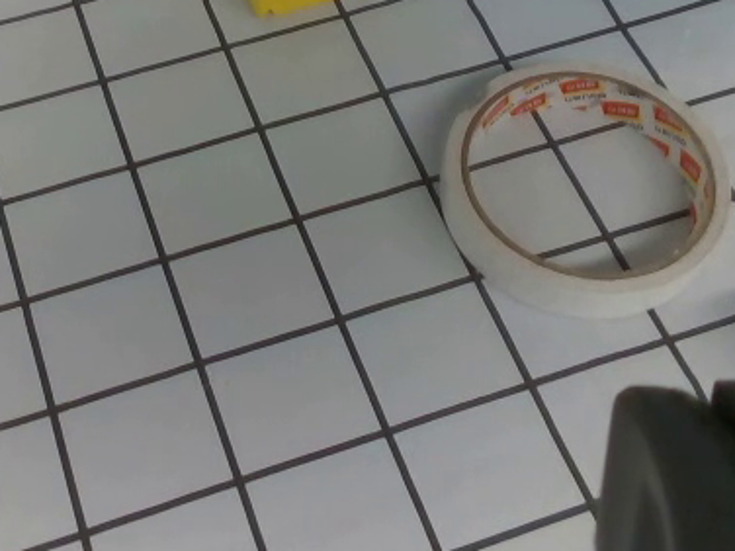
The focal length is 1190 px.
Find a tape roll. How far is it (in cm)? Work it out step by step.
Location: (534, 280)
Edge pixels: (444, 156), (724, 226)
Span in pixels = √((724 − 444)² + (226 − 156)²) = 289 px
True span ≈ 9.2 cm
Depth = focal length × true span ÷ span in pixels = 1190 × 9.2 ÷ 289 = 37.9 cm
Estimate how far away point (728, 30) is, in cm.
46.2
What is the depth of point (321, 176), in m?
0.426
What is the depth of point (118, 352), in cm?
38.9
